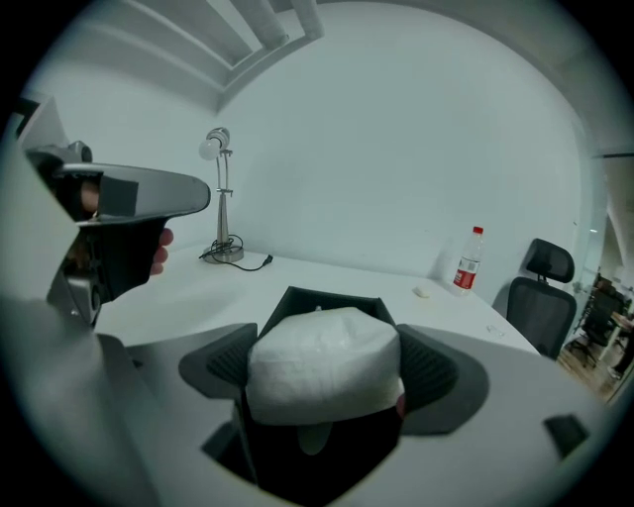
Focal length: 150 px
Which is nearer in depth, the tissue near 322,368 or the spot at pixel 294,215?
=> the tissue near 322,368
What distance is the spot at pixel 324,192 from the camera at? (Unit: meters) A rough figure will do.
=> 0.52 meters
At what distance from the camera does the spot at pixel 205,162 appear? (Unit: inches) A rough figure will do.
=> 23 inches
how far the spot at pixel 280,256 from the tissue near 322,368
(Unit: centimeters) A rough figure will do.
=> 58 centimeters
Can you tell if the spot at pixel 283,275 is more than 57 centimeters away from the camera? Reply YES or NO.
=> NO
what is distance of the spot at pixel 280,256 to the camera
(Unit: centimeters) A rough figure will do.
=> 61 centimeters
